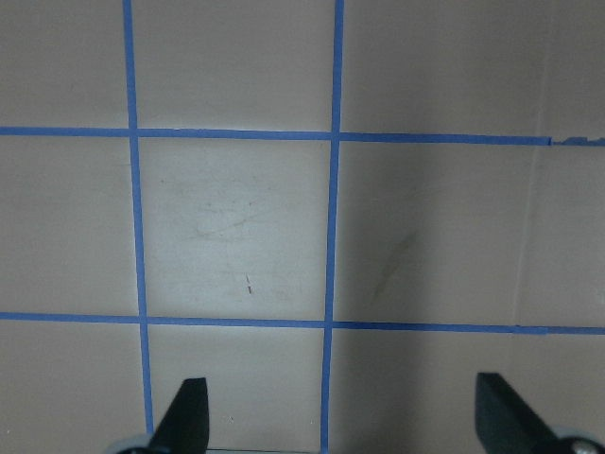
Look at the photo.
Seen from the camera, the spot at pixel (x=448, y=362) lies at a depth of 575 millimeters.
The distance between the lens and the spot at pixel (x=168, y=231) is 544 millimeters.
In camera coordinates, the spot at pixel (x=90, y=104) has a depth of 514 millimeters.
The camera depth at the spot at pixel (x=56, y=287) is 560 millimeters.
Measured from the camera, the spot at pixel (x=25, y=29) is 498 millimeters away.
